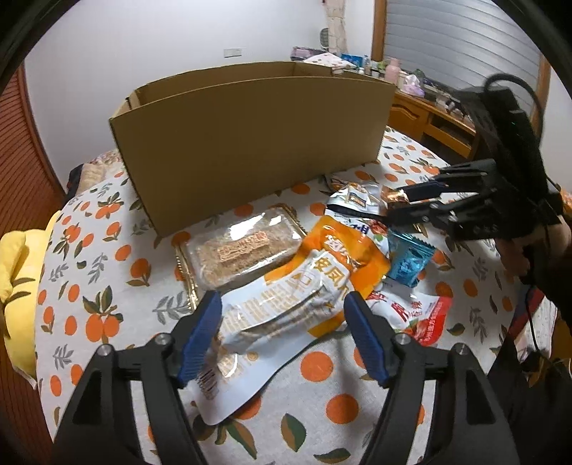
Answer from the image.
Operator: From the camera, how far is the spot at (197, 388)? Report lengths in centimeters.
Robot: 10.2 centimeters
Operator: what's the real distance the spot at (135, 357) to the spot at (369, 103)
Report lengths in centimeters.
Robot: 29.3 centimeters
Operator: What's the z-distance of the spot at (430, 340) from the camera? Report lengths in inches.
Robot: 4.0 inches
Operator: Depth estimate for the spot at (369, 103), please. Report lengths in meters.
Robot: 0.206 meters
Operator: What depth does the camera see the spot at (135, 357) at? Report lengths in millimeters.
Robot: 61 millimeters
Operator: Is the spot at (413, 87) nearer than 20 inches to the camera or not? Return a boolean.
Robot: False
